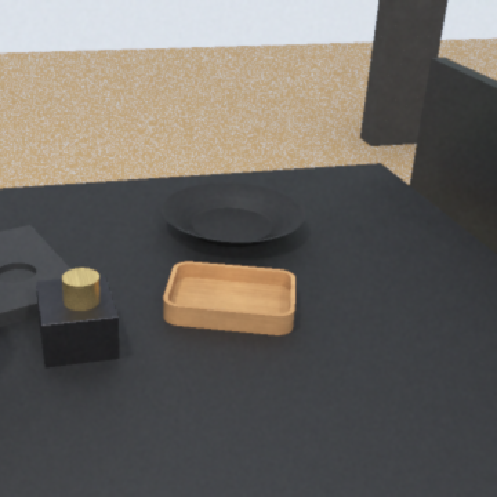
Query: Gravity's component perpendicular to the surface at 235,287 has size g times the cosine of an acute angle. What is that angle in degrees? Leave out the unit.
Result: 2
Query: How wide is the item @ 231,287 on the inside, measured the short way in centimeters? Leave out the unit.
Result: 8
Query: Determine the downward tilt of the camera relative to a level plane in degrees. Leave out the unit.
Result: 27
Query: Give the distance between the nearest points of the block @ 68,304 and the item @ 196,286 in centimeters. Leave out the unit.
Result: 5
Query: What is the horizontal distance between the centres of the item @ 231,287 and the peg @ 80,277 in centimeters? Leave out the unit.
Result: 14
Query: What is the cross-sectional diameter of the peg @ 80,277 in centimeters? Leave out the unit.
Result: 3
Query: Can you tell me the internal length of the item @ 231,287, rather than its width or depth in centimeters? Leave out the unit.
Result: 11
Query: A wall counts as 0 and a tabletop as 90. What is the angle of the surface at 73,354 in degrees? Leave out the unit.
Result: 0
